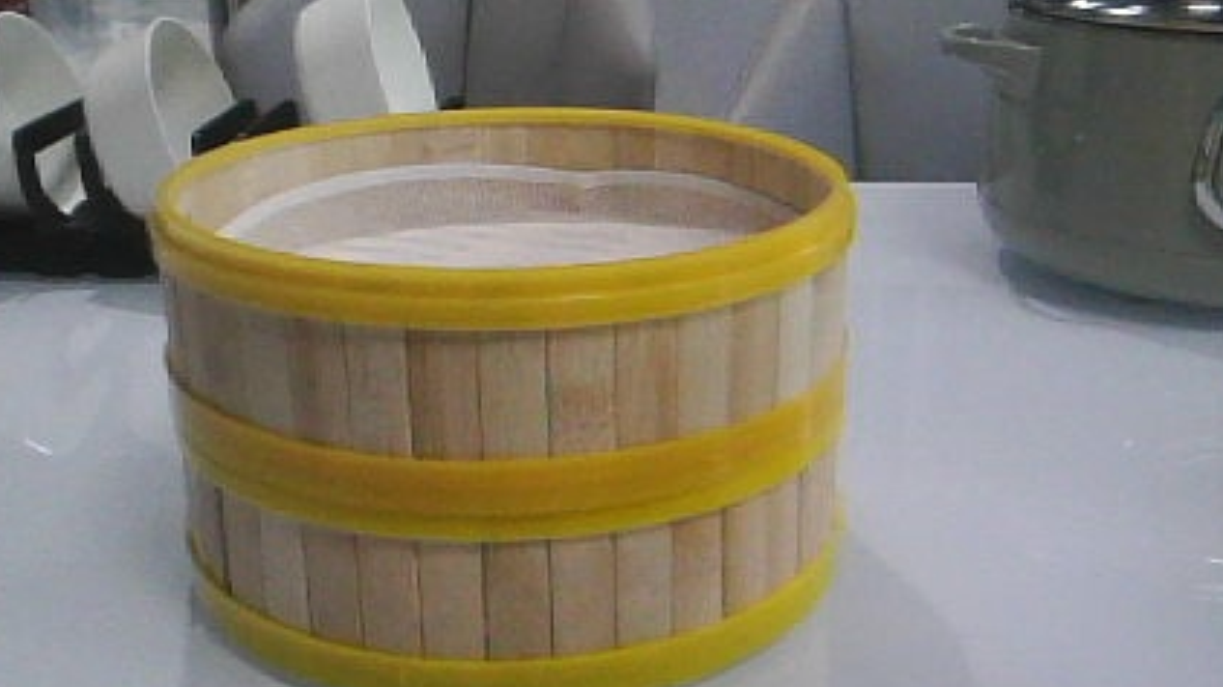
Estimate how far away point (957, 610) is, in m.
0.457
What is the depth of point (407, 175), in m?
0.546
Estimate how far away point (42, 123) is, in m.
0.852
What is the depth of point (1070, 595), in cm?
46.5
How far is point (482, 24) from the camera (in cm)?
157.0
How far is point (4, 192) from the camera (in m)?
0.767
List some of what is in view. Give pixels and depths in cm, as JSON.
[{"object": "grey electric cooking pot", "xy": [1140, 169], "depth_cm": 66.5}]
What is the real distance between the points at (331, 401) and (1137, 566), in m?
0.280
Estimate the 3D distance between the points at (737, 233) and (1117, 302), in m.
0.281
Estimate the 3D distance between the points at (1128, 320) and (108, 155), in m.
0.525
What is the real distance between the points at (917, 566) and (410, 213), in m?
0.232
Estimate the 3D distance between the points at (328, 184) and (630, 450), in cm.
21.1
